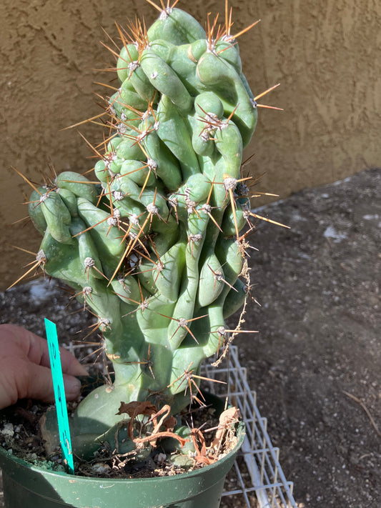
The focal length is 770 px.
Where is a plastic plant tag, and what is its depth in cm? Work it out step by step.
Pixel: (59, 395)
Edges: (48, 319), (71, 474)
Apparent size = √((71 − 48)² + (474 − 319)²) = 157 px
Physical size ≈ 9.4 cm
Distance from the camera = focal length × physical size ÷ apparent size = 770 × 9.4 ÷ 157 = 46.1 cm
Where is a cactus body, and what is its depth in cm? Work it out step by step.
Pixel: (158, 216)
Edges: (97, 437), (186, 16)
Apparent size = √((186 − 97)² + (437 − 16)²) = 430 px
Physical size ≈ 26.7 cm
Distance from the camera = focal length × physical size ÷ apparent size = 770 × 26.7 ÷ 430 = 47.8 cm
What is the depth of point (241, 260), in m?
0.487
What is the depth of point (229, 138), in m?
0.441
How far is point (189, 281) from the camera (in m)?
0.492
